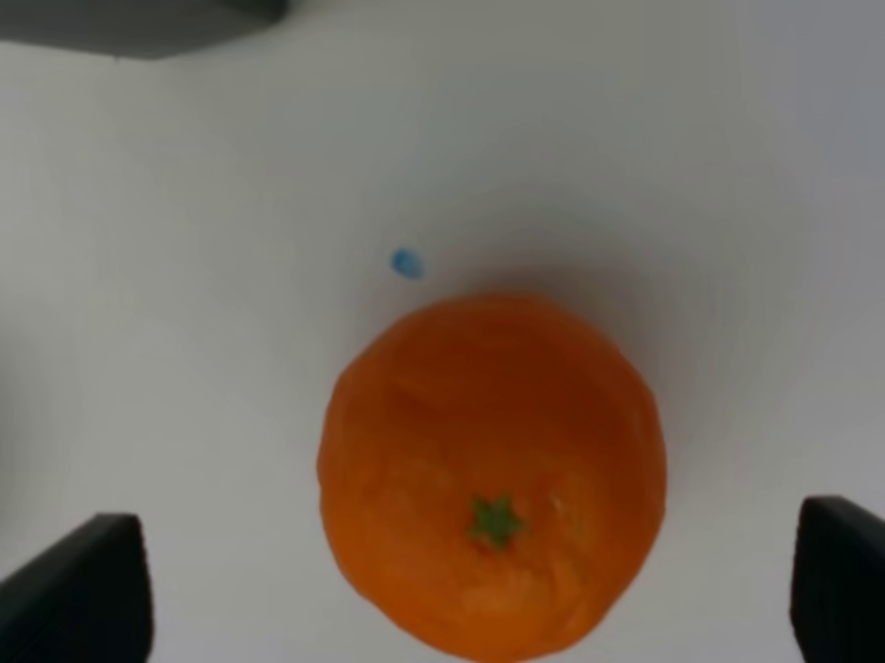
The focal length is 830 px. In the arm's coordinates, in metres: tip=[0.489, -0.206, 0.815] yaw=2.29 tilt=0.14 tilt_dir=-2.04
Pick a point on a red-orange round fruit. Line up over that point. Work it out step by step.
Red-orange round fruit: at (492, 462)
Going straight down, the gripper lands at: (477, 454)
Gap right in the image ≈ 0.002 m
Gap up in the image ≈ -0.002 m
Image right, in the arm's axes = (cos(yaw), sin(yaw)) = (cos(2.29), sin(2.29)) = (-0.659, 0.752)
Image up, in the arm's axes = (-sin(yaw), cos(yaw)) = (-0.752, -0.659)
Move = gap right × image right + gap up × image up = 0.002 × (-0.659, 0.752) + (-0.002) × (-0.752, -0.659) = (0.000, 0.003) m
Target = tip + move = (0.489, -0.206) + (0.000, 0.003) = (0.489, -0.203) m
Distance to move = √(0.000² + 0.003²) = 0.003 m
Lined up before the move (within 0.02 m)? 0.003 < 0.02, so yes
